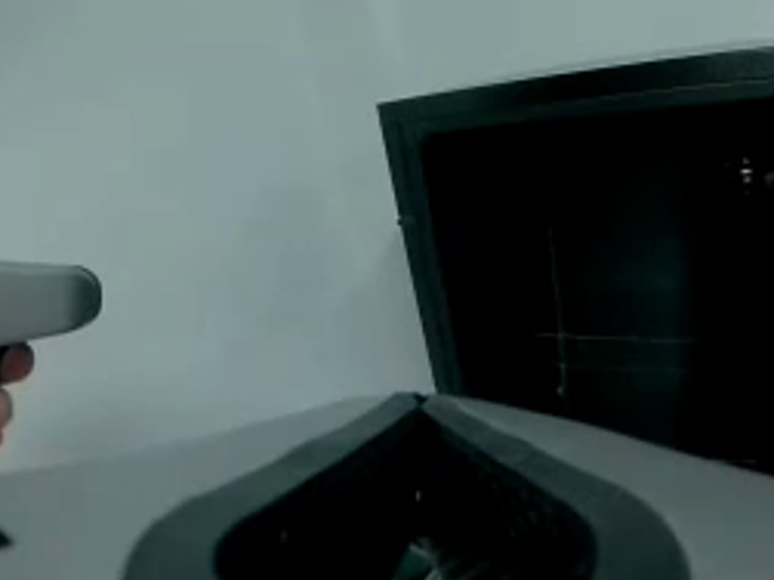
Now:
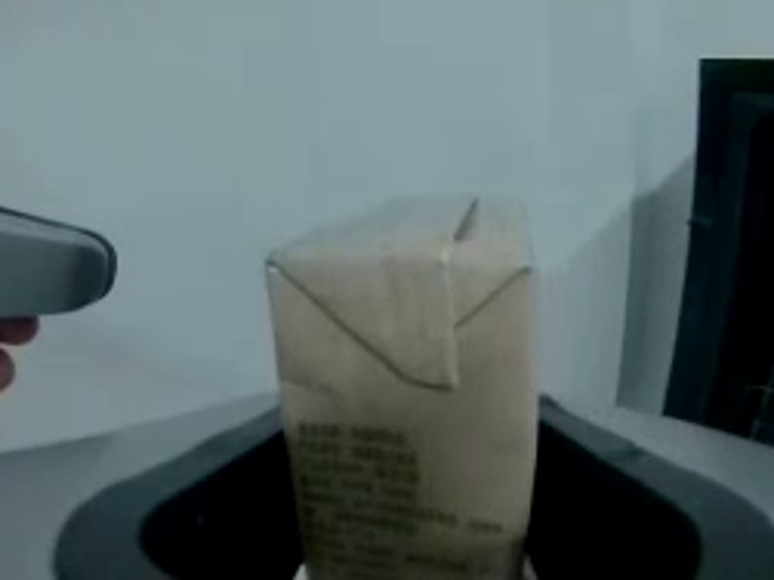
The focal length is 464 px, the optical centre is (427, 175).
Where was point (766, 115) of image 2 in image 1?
[427, 136]
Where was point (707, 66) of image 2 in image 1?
[383, 108]
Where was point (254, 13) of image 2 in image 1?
[48, 121]
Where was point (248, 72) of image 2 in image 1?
[51, 171]
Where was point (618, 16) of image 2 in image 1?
[368, 59]
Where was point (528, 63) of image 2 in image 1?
[303, 110]
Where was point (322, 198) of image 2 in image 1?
[137, 265]
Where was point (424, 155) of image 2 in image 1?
[220, 209]
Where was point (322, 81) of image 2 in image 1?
[116, 166]
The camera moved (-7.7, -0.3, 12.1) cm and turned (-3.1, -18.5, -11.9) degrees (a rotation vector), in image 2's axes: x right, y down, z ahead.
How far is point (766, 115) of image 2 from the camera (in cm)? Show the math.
Match in image 1: (427, 136)
Lens distortion: too large to triangulate
Depth: about 25.3 cm
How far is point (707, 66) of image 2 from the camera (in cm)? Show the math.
Match in image 1: (383, 108)
Lens distortion: too large to triangulate
Depth: about 27.4 cm
